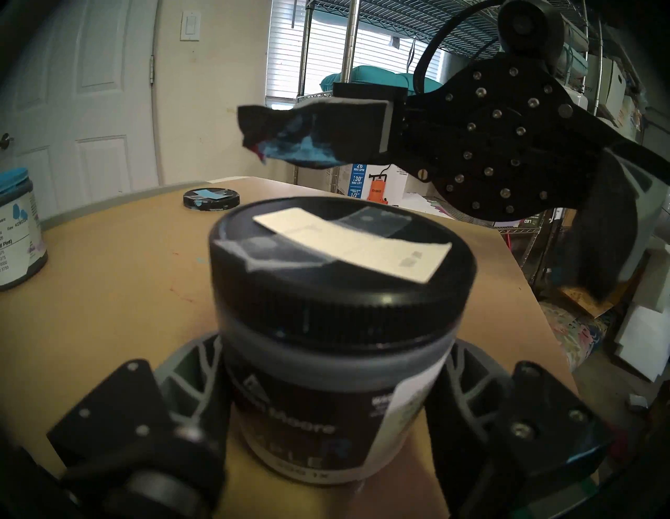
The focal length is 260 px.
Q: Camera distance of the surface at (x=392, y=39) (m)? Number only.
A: 1.015
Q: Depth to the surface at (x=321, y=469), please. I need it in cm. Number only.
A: 6.9
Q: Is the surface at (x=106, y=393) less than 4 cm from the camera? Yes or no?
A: no
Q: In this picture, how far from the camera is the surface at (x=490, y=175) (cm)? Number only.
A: 11.8
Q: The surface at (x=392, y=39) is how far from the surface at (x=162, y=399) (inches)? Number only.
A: 56.6
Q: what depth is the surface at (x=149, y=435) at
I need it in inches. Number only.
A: 1.7
